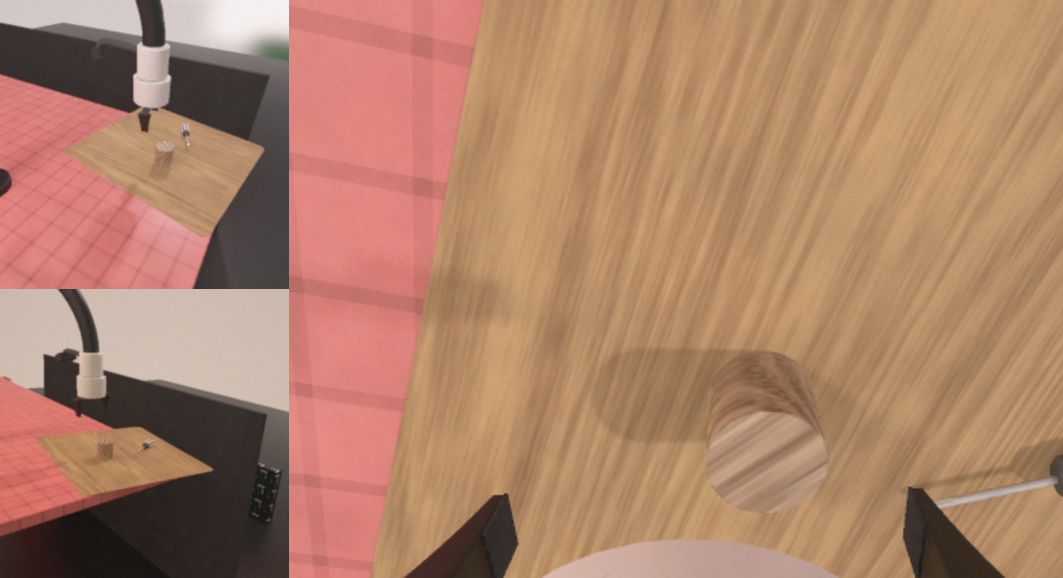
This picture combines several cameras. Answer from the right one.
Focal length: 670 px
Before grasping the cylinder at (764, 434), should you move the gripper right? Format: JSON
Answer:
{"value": true}
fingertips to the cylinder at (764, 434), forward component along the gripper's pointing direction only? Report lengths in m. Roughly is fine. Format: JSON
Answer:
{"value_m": 0.08}
